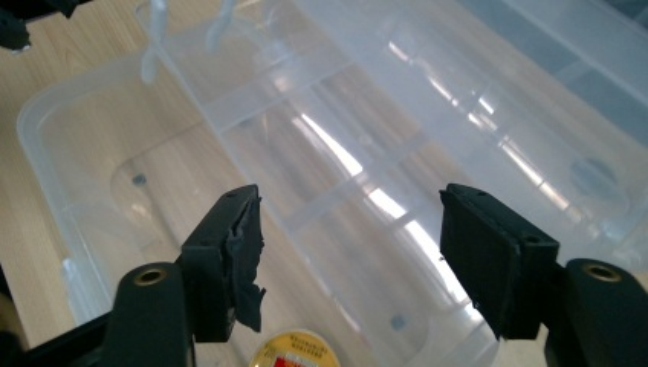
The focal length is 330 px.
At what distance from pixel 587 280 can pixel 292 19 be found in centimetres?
45.5

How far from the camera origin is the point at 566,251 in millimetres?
311

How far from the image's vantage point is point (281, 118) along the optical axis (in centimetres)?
36.7

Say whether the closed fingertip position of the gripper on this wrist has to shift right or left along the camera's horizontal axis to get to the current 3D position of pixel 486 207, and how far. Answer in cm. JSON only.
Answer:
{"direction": "right", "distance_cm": 3.2}

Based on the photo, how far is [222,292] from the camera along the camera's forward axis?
0.226ft

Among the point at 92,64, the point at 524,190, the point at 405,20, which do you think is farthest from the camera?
the point at 405,20

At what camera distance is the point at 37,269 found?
0.288 metres

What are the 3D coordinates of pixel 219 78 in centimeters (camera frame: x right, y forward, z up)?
(-12.2, 38.9, 12.3)

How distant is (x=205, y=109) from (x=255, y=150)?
79 millimetres

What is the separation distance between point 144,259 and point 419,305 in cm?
24.6

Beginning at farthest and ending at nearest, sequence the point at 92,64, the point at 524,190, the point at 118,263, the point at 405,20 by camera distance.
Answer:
1. the point at 405,20
2. the point at 92,64
3. the point at 524,190
4. the point at 118,263

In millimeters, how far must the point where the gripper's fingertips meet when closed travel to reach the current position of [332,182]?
222

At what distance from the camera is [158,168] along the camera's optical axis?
334mm

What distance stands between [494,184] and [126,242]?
362mm

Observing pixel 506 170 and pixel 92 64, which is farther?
pixel 92 64

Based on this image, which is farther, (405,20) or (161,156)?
(405,20)

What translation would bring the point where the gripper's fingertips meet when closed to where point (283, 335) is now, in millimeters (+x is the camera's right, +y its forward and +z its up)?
(-39, 135, -107)

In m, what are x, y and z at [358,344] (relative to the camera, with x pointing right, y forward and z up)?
(0.029, 0.271, -0.132)

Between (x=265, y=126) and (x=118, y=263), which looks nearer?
(x=118, y=263)

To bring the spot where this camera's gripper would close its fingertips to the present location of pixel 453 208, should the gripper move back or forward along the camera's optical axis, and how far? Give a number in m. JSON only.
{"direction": "back", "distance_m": 0.019}

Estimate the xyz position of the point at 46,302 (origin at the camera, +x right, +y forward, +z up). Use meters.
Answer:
(-0.232, 0.277, -0.099)

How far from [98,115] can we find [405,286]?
1.194 feet

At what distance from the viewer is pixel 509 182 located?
0.343 metres

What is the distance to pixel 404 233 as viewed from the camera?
1.036 feet

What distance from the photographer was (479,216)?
8.1 centimetres

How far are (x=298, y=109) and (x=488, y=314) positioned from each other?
324 millimetres

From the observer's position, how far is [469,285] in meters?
0.086
